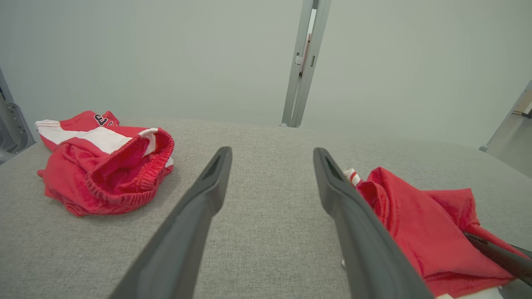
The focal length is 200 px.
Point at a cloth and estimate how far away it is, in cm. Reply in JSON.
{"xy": [109, 164], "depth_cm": 20.6}
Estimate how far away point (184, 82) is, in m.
0.71
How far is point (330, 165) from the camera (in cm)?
9.4
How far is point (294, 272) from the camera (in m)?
0.20
